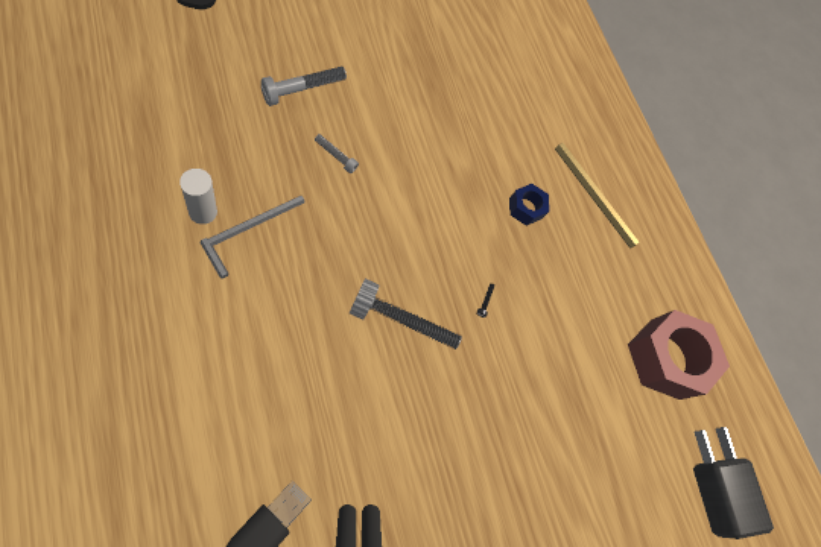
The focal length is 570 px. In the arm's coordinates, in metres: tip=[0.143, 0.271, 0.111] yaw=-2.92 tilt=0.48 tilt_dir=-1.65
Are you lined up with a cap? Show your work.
Cap: pixel (198, 195)
Going straight down, the gripper lands at: (302, 504)
Offset right in the image ≈ -0.054 m
Offset up in the image ≈ 0.132 m
Image right, in the arm's axes = (cos(yaw), sin(yaw)) = (cos(-2.92), sin(-2.92)) = (-0.976, -0.220)
Image up, in the arm's axes = (-sin(yaw), cos(yaw)) = (0.220, -0.976)
Move = offset right × image right + offset up × image up = -0.054 × (-0.976, -0.220) + 0.132 × (0.220, -0.976) = (0.082, -0.117) m
Goal = tip + move = (0.143, 0.271) + (0.082, -0.117) = (0.225, 0.154) m
Distance to move = √(0.082² + (-0.117)²) = 0.143 m
Lined up (within 0.02 m)? 0.143 ≥ 0.02, so no
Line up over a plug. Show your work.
Plug: pixel (272, 520)
Going straight down, the gripper lands at: (302, 504)
Offset right in the image ≈ -0.012 m
Offset up in the image ≈ -0.006 m
Image right, in the arm's axes = (cos(yaw), sin(yaw)) = (cos(-2.92), sin(-2.92)) = (-0.976, -0.220)
Image up, in the arm's axes = (-sin(yaw), cos(yaw)) = (0.220, -0.976)
Move = offset right × image right + offset up × image up = -0.012 × (-0.976, -0.220) + (-0.006) × (0.220, -0.976) = (0.010, 0.008) m
Goal = tip + move = (0.143, 0.271) + (0.010, 0.008) = (0.153, 0.279) m
Distance to move = √(0.010² + 0.008²) = 0.013 m
Lined up to begin with (within 0.02 m)? 0.013 < 0.02, so yes
